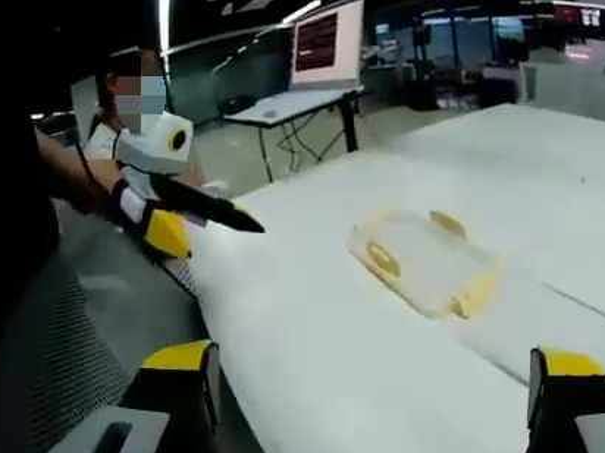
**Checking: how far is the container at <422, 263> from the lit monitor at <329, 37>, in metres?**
approximately 0.690 m

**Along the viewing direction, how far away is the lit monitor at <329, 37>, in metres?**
approximately 0.731 m

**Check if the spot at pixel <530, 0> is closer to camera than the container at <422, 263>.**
no

